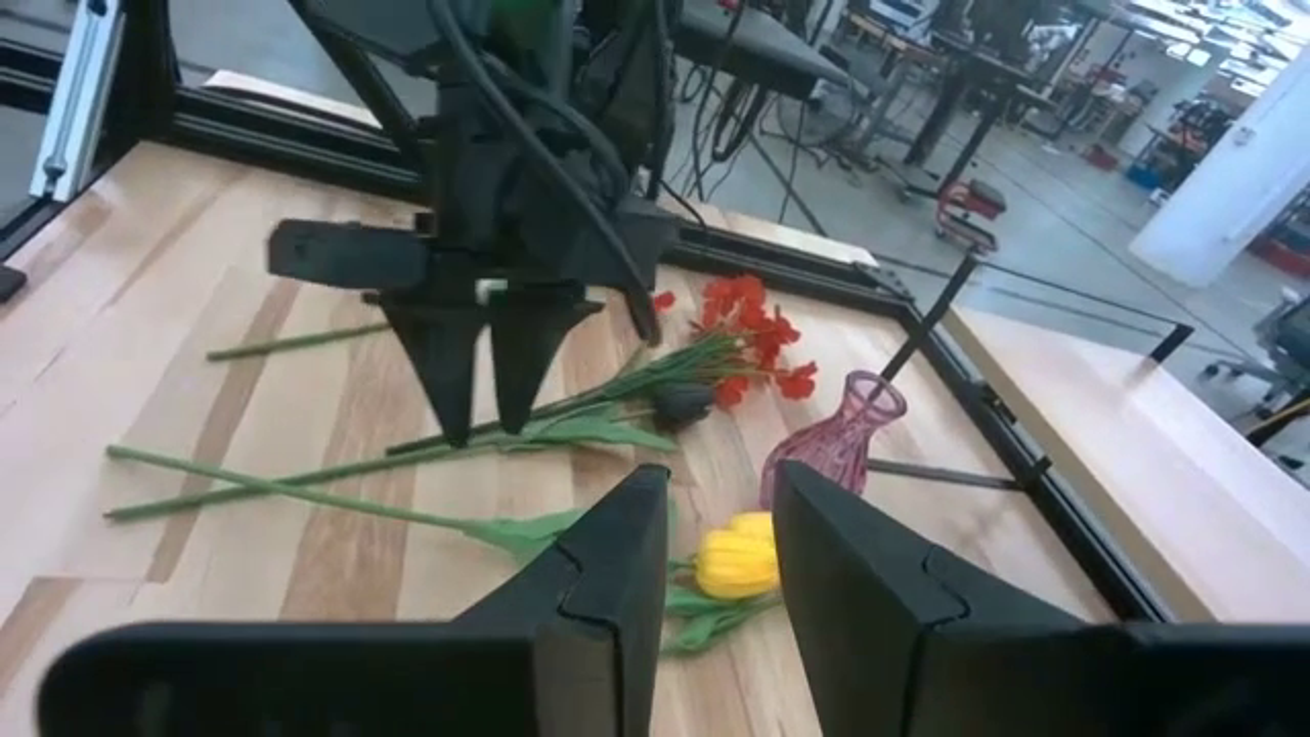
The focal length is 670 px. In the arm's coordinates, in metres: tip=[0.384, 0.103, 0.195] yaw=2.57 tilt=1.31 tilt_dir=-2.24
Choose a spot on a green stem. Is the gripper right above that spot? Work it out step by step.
Green stem: pixel (316, 338)
Going straight down, the gripper lands: below the image
Error right in the image ≈ -0.154 m
Error up in the image ≈ 0.261 m
Image right, in the arm's axes = (cos(yaw), sin(yaw)) = (cos(2.57), sin(2.57)) = (-0.841, 0.541)
Image up, in the arm's axes = (-sin(yaw), cos(yaw)) = (-0.541, -0.841)
Move = error right × image right + error up × image up = -0.154 × (-0.841, 0.541) + 0.261 × (-0.541, -0.841) = (-0.012, -0.303) m
New position = tip + move = (0.384, 0.103) + (-0.012, -0.303) = (0.372, -0.200) m
Length of the move = √((-0.012)² + (-0.303)²) = 0.303 m
Lined up (within 0.02 m)? 0.303 ≥ 0.02, so no
